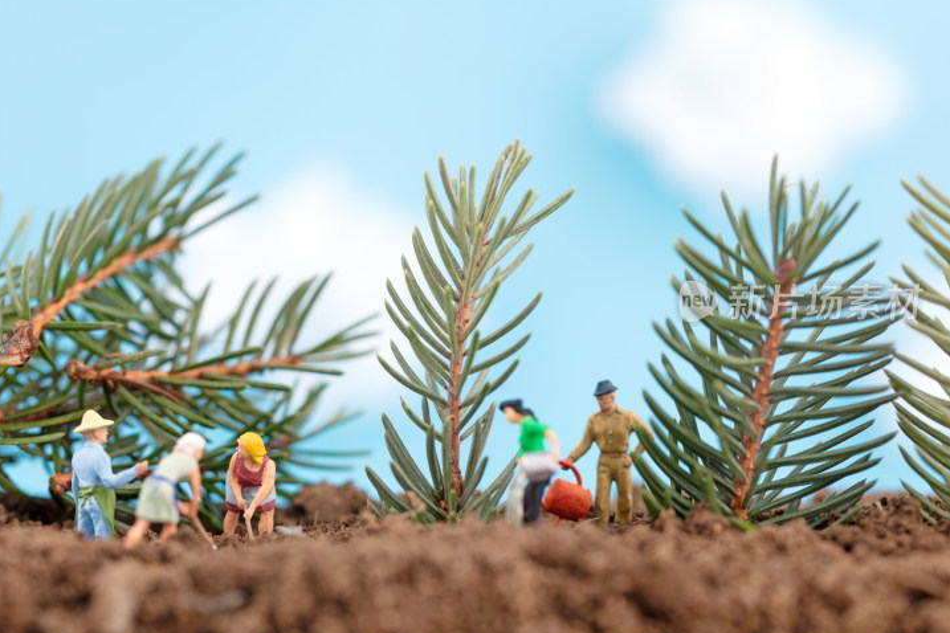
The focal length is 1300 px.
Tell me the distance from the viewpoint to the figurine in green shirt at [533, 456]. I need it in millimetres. It's 174 millimetres away.
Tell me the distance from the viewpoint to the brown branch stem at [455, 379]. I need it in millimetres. It's 182 millimetres away.
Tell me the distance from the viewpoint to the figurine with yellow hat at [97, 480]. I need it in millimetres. It's 191 millimetres away.
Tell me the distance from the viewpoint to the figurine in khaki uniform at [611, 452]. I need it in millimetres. It's 187 millimetres away.
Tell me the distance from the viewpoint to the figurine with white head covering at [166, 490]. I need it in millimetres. It's 172 millimetres away.
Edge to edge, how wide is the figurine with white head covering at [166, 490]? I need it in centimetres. 0.8 centimetres, roughly.
